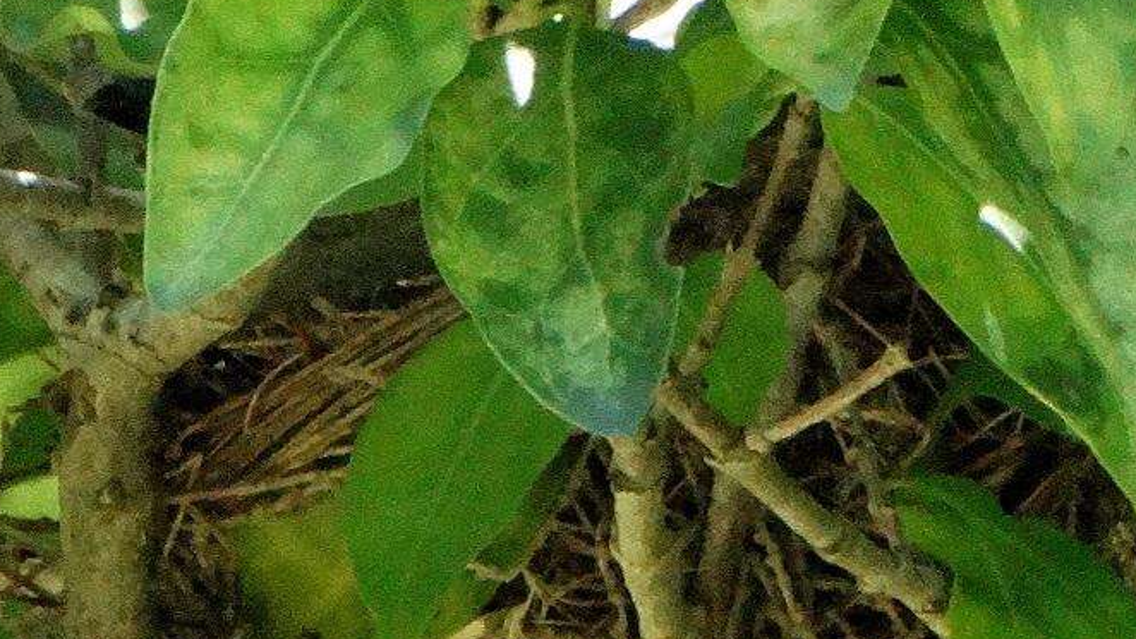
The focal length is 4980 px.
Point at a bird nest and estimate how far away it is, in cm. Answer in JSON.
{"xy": [567, 598], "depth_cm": 73.3}
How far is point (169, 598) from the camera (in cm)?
75.1
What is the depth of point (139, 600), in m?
0.733
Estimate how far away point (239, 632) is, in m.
0.747
